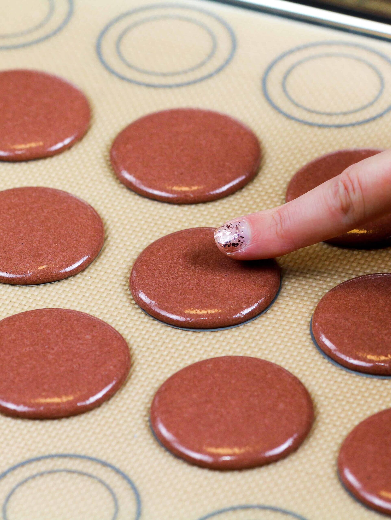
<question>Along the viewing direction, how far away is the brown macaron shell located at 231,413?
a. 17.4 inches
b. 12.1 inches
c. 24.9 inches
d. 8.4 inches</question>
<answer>b. 12.1 inches</answer>
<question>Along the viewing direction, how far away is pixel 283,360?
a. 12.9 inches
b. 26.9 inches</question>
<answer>a. 12.9 inches</answer>
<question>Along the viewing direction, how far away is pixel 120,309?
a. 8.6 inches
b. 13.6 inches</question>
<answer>b. 13.6 inches</answer>
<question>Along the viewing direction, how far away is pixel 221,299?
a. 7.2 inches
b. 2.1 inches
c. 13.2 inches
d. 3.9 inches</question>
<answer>c. 13.2 inches</answer>
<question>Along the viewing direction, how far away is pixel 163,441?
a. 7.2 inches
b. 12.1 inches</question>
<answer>b. 12.1 inches</answer>
